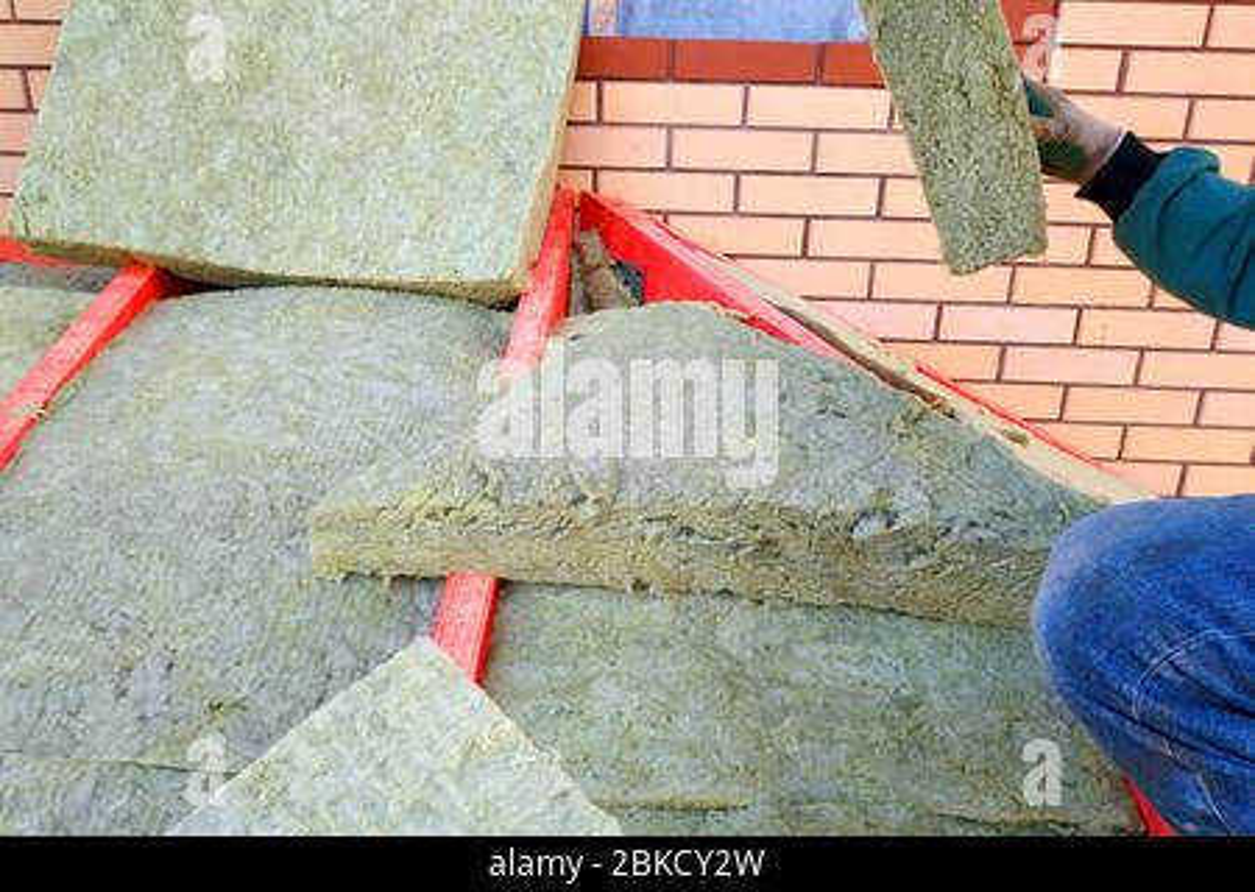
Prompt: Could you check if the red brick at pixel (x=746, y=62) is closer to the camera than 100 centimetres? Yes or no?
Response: No

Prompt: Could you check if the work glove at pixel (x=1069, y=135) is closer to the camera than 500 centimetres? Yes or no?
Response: Yes

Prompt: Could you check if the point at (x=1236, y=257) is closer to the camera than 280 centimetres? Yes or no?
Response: Yes

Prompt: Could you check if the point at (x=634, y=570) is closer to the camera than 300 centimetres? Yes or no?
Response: Yes

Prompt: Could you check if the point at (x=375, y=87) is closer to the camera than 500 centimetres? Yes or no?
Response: Yes

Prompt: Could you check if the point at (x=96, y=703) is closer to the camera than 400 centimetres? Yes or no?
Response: Yes

